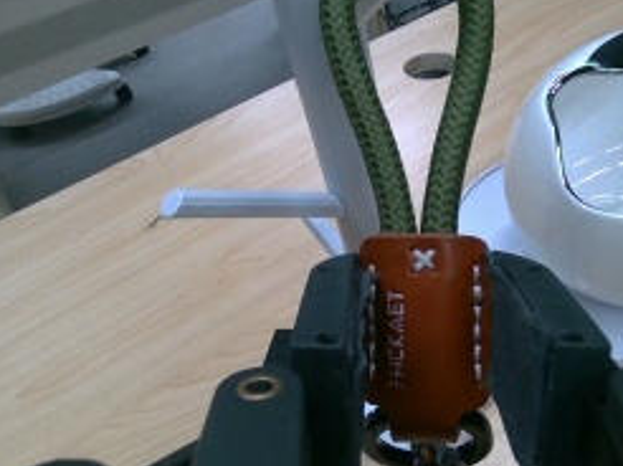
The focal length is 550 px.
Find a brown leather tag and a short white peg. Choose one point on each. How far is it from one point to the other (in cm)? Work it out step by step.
Brown leather tag: pixel (424, 333), depth: about 9.5 cm
Short white peg: pixel (251, 201), depth: about 13.6 cm
Difference across the image: about 4.8 cm
Depth difference = 13.6 - 9.5 = 4.1 cm
Total distance = sqrt(difference across the image^2 + depth difference^2) = sqrt(4.8^2 + 4.1^2) = 6.3 cm
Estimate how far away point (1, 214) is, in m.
1.413
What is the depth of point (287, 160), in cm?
42.2
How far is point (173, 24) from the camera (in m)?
1.482
